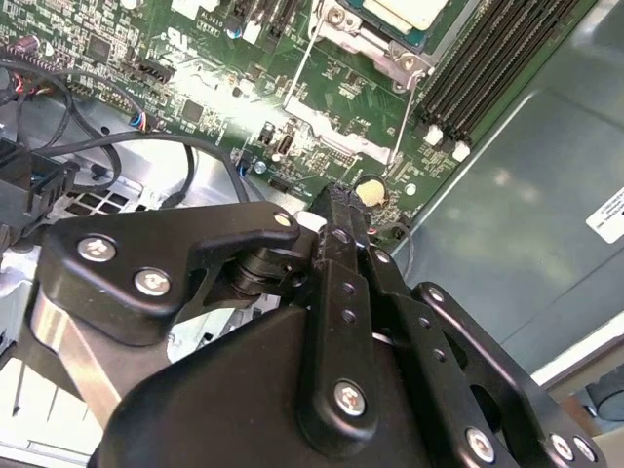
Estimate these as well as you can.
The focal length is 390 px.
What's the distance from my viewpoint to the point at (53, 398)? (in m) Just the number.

0.450

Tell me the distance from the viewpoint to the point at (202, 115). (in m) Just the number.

0.234

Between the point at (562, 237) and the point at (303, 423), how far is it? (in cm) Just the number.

14.8

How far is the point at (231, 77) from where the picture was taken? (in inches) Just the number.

8.7

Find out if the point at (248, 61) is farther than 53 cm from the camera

no

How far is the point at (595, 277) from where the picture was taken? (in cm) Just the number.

13.8

